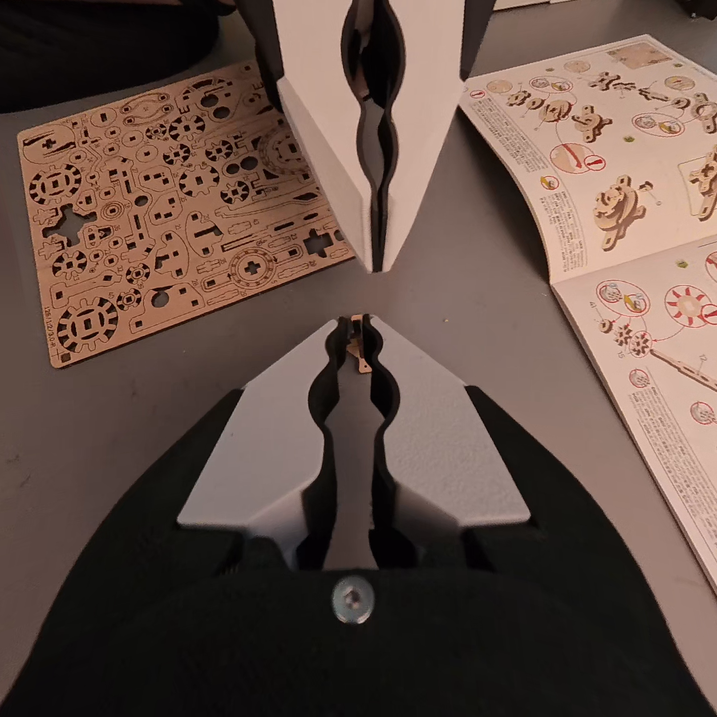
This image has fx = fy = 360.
In this picture, how far from the camera is point (346, 110) in centimetres?

11.0 cm

How far is point (550, 59) located from point (346, 110) in centimetres?

20.7 cm

Find the distance between point (550, 59) and the camera. I need it in centimetres.

22.5 cm

How far does point (196, 340) lie from the point of view of this shot in centimetres?

17.9 cm

So which is further, point (27, 161) or point (415, 175)?

Point (27, 161)

Please give distance of point (613, 78) from point (415, 175). I need it in centimetres.

19.2 cm

What's the depth of point (223, 150) in this frame in centimetres?

20.9 cm

From this vantage point, how far off is point (613, 78) in centimetres?

20.9 cm

